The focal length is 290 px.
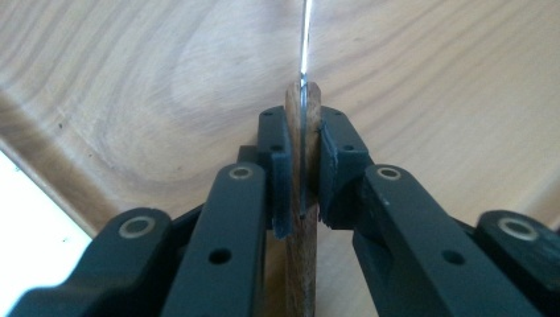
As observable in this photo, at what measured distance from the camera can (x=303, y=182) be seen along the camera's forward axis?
9.3 cm

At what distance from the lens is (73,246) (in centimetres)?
10.4

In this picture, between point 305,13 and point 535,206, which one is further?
point 535,206

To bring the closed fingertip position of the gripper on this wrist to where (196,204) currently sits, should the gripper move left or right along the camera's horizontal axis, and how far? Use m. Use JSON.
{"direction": "left", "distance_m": 0.036}

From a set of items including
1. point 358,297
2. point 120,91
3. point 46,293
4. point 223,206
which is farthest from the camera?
point 358,297

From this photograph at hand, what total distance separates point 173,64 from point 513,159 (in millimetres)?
153

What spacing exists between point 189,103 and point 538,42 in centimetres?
15.6

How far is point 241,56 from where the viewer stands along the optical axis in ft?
0.350

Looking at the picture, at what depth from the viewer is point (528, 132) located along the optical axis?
13.2 centimetres

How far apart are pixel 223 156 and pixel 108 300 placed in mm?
66

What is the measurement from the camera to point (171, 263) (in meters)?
0.064

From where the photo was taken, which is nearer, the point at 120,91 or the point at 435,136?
the point at 120,91

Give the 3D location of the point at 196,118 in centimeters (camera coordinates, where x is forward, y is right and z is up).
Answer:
(10.6, -3.1, 1.5)

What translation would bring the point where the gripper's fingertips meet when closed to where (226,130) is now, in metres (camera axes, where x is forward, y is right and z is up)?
(0.000, -0.025, 0.006)

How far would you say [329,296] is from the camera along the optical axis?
12.0 cm

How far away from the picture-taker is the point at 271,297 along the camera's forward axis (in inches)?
4.25

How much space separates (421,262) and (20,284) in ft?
0.431

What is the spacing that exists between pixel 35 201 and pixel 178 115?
2.34 inches

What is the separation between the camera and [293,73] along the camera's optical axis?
11.1 cm

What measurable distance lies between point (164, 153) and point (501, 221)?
0.102m

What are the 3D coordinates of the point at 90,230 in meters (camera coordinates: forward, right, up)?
(0.104, -0.069, -0.026)

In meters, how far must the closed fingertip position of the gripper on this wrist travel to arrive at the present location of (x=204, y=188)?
0.037

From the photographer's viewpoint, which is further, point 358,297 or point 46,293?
point 358,297

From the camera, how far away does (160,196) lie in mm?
105

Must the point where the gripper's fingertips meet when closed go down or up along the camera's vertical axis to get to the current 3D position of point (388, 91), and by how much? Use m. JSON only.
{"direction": "up", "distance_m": 0.023}

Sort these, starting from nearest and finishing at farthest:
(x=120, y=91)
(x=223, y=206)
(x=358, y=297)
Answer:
(x=223, y=206) → (x=120, y=91) → (x=358, y=297)

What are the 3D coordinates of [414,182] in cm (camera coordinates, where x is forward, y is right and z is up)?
(7.5, 3.5, -0.6)
